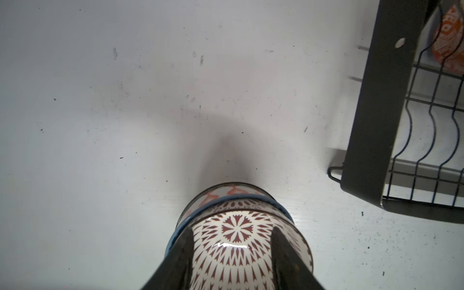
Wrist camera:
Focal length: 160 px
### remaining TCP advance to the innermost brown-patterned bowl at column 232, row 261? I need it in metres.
0.040 metres

